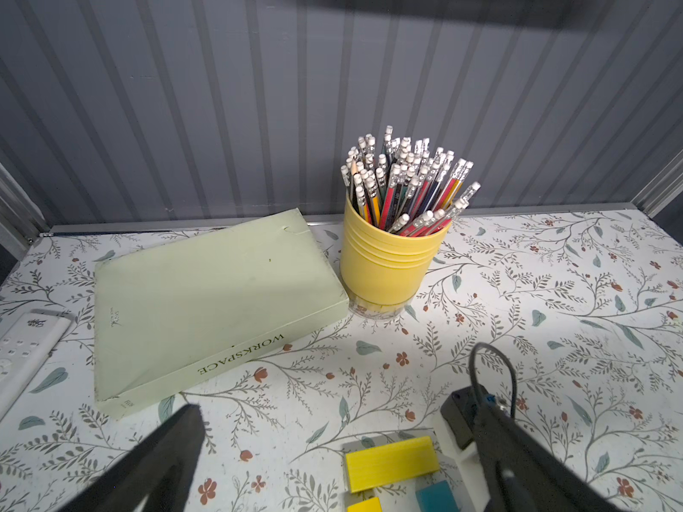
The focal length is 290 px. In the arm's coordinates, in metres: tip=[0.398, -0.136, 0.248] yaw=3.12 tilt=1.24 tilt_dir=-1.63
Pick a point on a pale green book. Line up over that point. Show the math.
Pale green book: at (213, 301)
Going straight down, the gripper lands at: (311, 502)
Gap right in the picture ≈ -0.128 m
Gap up in the picture ≈ 0.169 m
Picture right, in the arm's axes = (cos(yaw), sin(yaw)) = (cos(3.12), sin(3.12)) = (-1.000, 0.022)
Picture up, in the arm's axes = (-sin(yaw), cos(yaw)) = (-0.022, -1.000)
Move = gap right × picture right + gap up × picture up = -0.128 × (-1.000, 0.022) + 0.169 × (-0.022, -1.000) = (0.124, -0.172) m
Goal = tip + move = (0.398, -0.136) + (0.124, -0.172) = (0.522, -0.308) m
Distance to move = √(0.124² + (-0.172)²) = 0.212 m
Lined up before moving (within 0.02 m)? 0.212 ≥ 0.02, so no
